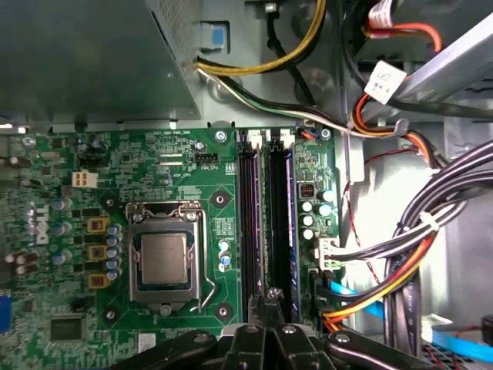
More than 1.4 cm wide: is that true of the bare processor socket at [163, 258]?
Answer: Yes.
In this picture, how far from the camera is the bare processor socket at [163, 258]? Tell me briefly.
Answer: The bare processor socket at [163, 258] has a depth from the camera of 7.9 in.
